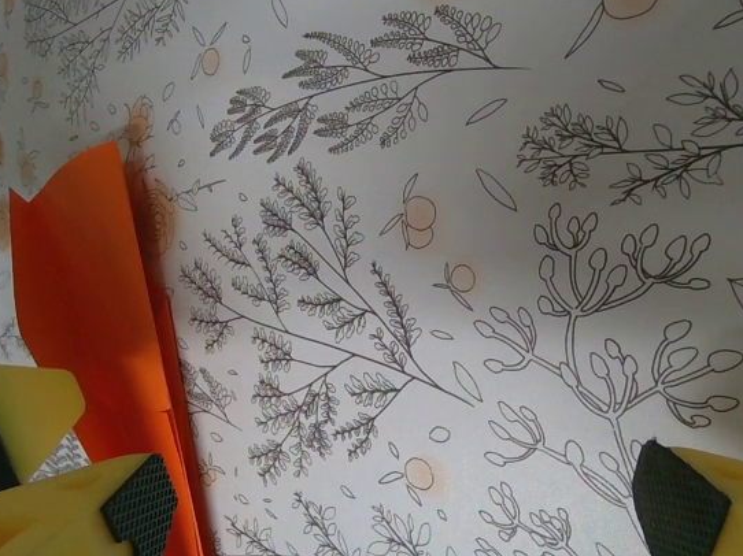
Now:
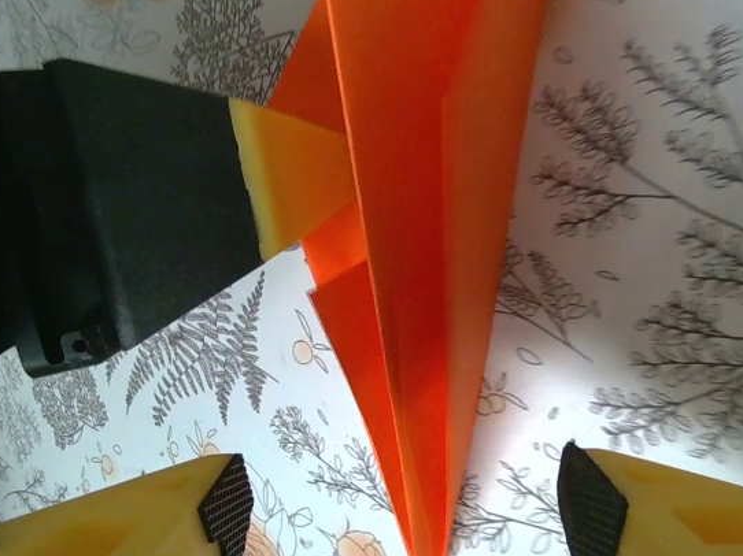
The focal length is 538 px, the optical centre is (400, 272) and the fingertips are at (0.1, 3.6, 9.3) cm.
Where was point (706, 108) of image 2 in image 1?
[241, 262]
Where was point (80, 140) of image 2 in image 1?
out of view
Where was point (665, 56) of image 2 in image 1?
[219, 236]
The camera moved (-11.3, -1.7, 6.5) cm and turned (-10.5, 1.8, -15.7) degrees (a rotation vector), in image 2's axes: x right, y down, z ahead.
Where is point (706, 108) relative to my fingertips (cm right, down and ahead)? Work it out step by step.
Same point in image 1: (241, 262)
Lens distortion: small
With the camera's turn undone = (241, 262) rotated by (10.5, -1.8, 15.7) degrees = (241, 115)
Disparity in x = 241 - 706 = -465 px
Pixels from centre = 241 - 400 = -159 px
Depth = (focal length * move right - pixels from centre * move ahead) / disparity = (538 * (-11.3) - (-159) * 6.5) / (-465) = (-6079.4 - (-1033.5)) / (-465) = -5045.9 / (-465) = 10.9 cm
Right of the camera = (x - centre x) * depth / focal length = (706 - 400) * 10.9 / 538 = 6.2 cm
Down from the camera = (y - centre y) * depth / focal length = (108 - 272) * 10.9 / 538 = -3.3 cm
From the fingertips = (right, down, depth) - fingertips = (6.2, -3.3, 10.9) - (0.1, 3.6, 9.3) = (6.1, -6.9, 1.6) cm
Between the fingers? no
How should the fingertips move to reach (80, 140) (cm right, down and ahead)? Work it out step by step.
Same point in image 1: out of view, so can't triangulate
Estimated depth ~ 10.1 cm
Right of the camera = (x - centre x) * depth / focal length = (80 - 400) * 10.1 / 538 = -6.0 cm
Down from the camera = (y - centre y) * depth / focal length = (140 - 272) * 10.1 / 538 = -2.5 cm
From the fingertips = (right, down, depth) - fingertips = (-6.0, -2.5, 10.1) - (0.1, 3.6, 9.3) = (-6.1, -6.1, 0.8) cm
Between the fingers? no
